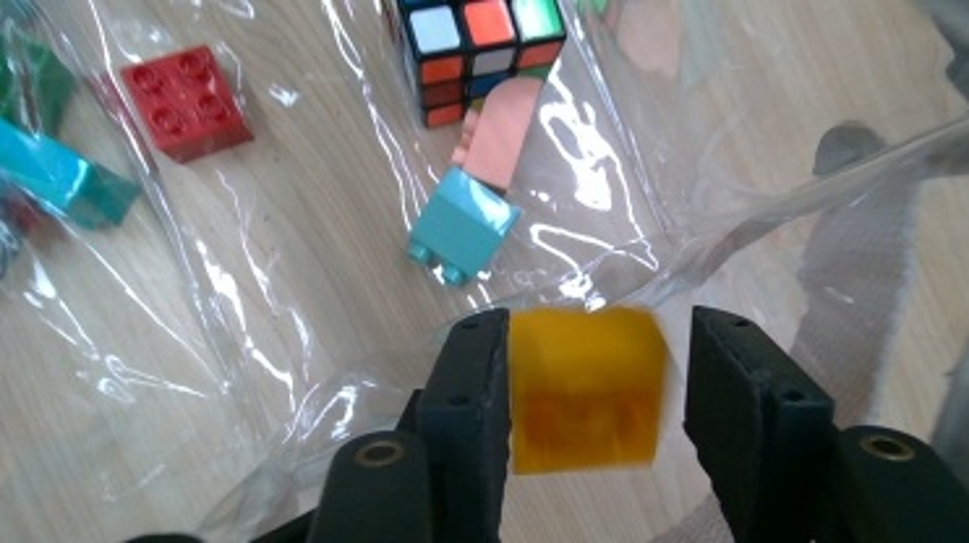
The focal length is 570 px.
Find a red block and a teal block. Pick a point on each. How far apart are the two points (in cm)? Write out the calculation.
Red block: pixel (189, 103), depth ~ 20.9 cm
Teal block: pixel (463, 231), depth ~ 22.1 cm
Gap in the image plane ~ 11.0 cm
Depth gap = 22.1 - 20.9 = 1.2 cm
Total distance = sqrt(gap in the image plane**2 + depth gap**2) = sqrt(11.0**2 + 1.2**2) = 11.1 cm
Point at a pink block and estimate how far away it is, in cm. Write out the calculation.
Position in the image: (505, 129)
Edge pixels: (478, 178), (513, 80)
Apparent span = sqrt((513 - 478)**2 + (178 - 80)**2) = 104 px
Physical span ~ 4.2 cm
Depth = focal length * physical span / apparent span = 570 * 4.2 / 104 = 23.0 cm
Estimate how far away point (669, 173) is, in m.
0.273
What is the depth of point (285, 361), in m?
0.231
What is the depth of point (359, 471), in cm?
6.4
